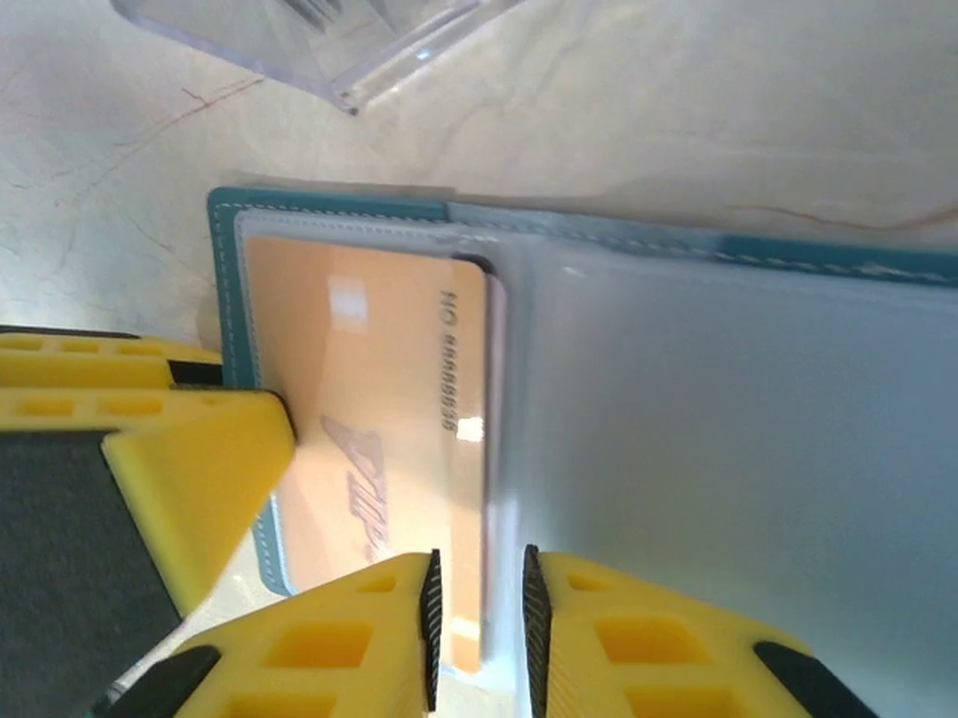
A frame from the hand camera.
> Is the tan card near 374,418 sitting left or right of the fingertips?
left
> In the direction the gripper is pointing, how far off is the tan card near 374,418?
approx. 3.0 cm
